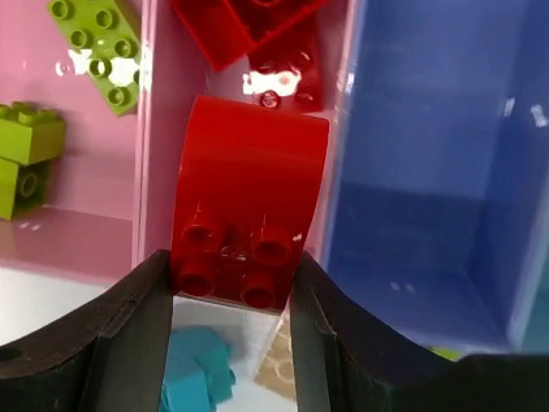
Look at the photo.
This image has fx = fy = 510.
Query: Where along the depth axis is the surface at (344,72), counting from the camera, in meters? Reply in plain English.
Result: Approximately 0.177m.
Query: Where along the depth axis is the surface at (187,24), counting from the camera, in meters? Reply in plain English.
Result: Approximately 0.188m.
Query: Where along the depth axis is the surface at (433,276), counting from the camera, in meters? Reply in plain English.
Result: Approximately 0.250m.
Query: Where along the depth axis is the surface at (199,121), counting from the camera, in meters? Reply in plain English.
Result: Approximately 0.115m.
